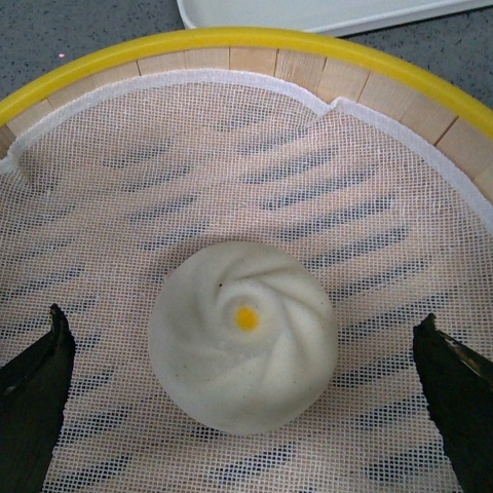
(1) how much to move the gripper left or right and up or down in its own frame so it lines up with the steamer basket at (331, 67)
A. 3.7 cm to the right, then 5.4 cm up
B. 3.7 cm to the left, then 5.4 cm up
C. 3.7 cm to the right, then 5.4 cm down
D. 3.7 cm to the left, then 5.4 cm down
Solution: A
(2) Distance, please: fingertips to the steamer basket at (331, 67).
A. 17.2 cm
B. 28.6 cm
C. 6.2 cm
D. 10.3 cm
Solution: D
